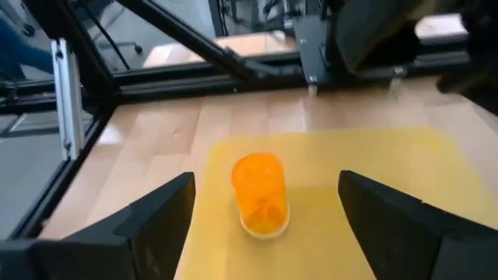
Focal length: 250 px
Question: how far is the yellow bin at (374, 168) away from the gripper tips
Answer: 18.3cm

